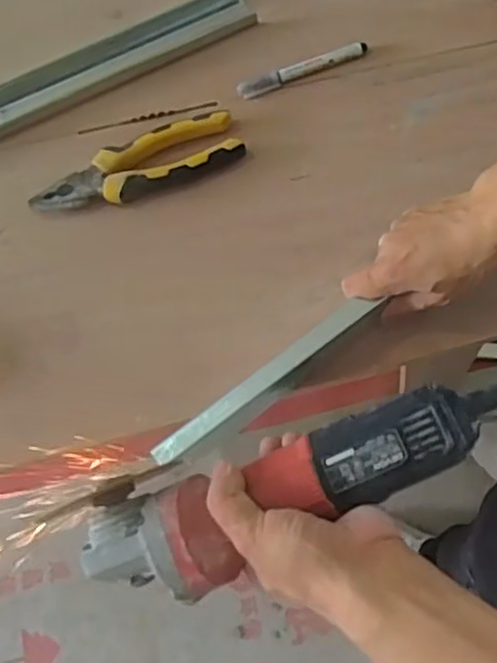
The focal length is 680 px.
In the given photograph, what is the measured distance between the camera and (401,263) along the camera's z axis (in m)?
0.504

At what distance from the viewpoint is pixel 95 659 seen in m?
1.267

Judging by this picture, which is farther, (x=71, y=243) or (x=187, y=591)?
(x=71, y=243)

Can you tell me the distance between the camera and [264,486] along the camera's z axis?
0.440 metres

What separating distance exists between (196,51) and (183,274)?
0.228m

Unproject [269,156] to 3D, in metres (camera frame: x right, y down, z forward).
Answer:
(0.020, -0.163, 0.625)

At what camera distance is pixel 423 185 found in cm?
60.5

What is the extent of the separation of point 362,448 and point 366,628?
102 mm

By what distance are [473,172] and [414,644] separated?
16.06 inches

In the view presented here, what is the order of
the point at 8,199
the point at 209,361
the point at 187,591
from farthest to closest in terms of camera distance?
the point at 8,199, the point at 209,361, the point at 187,591

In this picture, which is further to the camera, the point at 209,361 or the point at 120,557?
the point at 209,361

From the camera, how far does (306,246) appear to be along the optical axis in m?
0.600

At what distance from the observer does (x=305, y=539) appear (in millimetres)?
397

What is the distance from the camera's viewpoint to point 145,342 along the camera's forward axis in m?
0.602

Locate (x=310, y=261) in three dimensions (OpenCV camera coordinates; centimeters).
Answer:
(5.5, -6.2, 59.5)

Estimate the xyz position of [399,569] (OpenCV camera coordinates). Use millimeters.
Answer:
(86, 133, 391)

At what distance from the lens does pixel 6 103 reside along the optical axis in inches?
26.27

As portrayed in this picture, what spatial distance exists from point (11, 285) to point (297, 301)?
0.253 meters

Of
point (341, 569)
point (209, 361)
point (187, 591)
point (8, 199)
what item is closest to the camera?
point (341, 569)

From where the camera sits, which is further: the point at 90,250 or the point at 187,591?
the point at 90,250

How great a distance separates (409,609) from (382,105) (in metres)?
0.452

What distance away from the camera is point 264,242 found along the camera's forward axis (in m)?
0.611

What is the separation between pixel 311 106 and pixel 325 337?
0.242m
